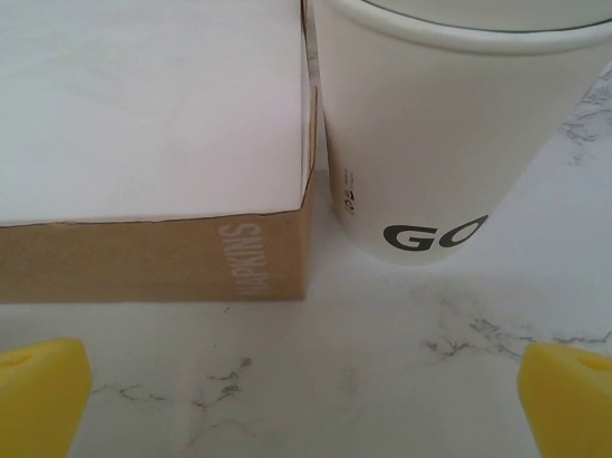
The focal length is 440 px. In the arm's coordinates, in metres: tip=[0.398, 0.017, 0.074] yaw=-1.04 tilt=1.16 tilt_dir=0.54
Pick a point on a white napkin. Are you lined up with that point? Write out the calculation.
White napkin: at (128, 93)
Going straight down, the gripper lands at: (307, 430)
Gap right in the image ~ -0.073 m
Gap up in the image ~ 0.113 m
Image right, in the arm's axes = (cos(yaw), sin(yaw)) = (cos(-1.04), sin(-1.04)) = (0.506, -0.862)
Image up, in the arm's axes = (-sin(yaw), cos(yaw)) = (0.862, 0.506)
Move = gap right * image right + gap up * image up = -0.073 * (0.506, -0.862) + 0.113 * (0.862, 0.506) = (0.060, 0.120) m
Goal = tip + move = (0.398, 0.017) + (0.060, 0.120) = (0.458, 0.137) m
Distance to move = sqrt(0.060**2 + 0.120**2) = 0.134 m
Lined up (within 0.02 m)? 0.134 >= 0.02, so no
